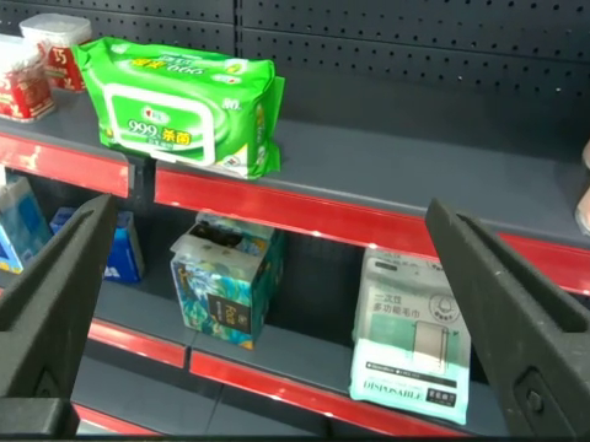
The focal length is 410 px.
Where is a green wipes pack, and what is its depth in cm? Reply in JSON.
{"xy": [186, 102], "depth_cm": 36.2}
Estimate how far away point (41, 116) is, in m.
0.50
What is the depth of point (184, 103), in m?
0.36
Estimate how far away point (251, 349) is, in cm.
70.8
